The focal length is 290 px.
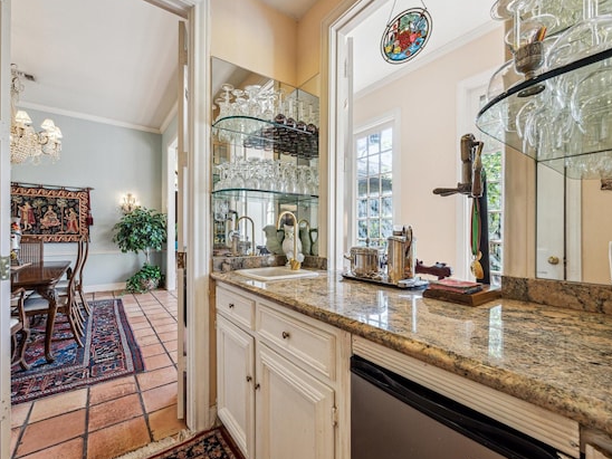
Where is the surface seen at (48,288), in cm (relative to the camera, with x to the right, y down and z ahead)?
(-212, 49, 226)

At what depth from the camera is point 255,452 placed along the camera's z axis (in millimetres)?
1231

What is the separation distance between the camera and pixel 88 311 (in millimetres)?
3489

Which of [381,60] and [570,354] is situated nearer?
[570,354]

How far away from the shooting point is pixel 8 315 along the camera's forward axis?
106 cm

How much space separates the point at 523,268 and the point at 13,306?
3548 mm

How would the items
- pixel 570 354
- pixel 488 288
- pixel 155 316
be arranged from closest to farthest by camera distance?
pixel 570 354, pixel 488 288, pixel 155 316

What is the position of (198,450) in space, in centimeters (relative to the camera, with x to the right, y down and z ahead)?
(-56, 115, 146)

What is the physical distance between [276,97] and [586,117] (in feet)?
5.29

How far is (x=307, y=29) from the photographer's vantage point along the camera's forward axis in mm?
2031

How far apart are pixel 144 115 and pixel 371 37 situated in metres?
4.10

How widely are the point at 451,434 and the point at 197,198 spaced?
1.49 meters

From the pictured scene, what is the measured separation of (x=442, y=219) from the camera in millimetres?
2851

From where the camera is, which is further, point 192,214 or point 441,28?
point 441,28

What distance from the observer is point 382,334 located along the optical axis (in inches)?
28.1

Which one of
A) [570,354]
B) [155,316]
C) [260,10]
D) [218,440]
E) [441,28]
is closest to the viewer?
[570,354]

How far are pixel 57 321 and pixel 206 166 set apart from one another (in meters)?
3.19

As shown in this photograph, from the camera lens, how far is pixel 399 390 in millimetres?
687

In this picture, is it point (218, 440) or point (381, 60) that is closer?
point (218, 440)

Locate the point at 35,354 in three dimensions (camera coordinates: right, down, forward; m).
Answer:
(-2.40, 1.10, 2.42)

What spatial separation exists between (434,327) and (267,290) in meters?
0.64

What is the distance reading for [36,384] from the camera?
6.52 ft

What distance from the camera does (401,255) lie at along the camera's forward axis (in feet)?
4.38
